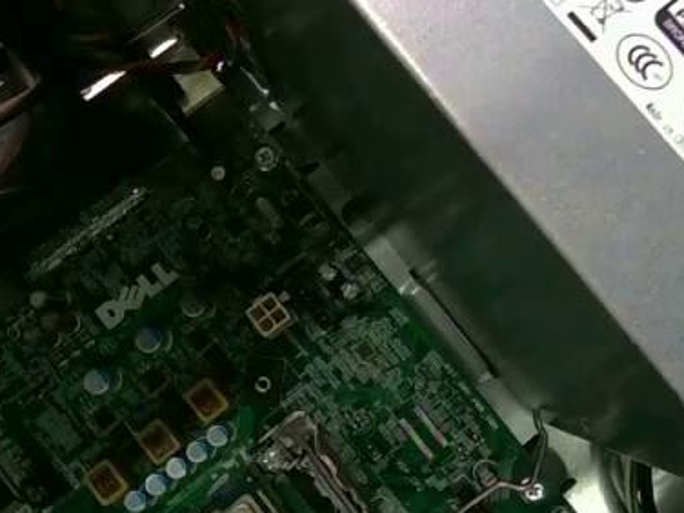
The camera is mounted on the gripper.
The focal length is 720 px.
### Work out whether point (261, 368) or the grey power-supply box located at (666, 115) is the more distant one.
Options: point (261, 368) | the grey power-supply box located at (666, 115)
point (261, 368)

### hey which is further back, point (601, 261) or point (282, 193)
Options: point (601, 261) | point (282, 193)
point (282, 193)

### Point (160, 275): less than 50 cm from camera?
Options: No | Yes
Yes

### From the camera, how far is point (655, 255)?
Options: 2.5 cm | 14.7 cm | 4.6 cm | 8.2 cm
8.2 cm

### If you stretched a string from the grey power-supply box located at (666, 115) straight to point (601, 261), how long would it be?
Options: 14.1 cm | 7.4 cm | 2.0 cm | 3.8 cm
2.0 cm

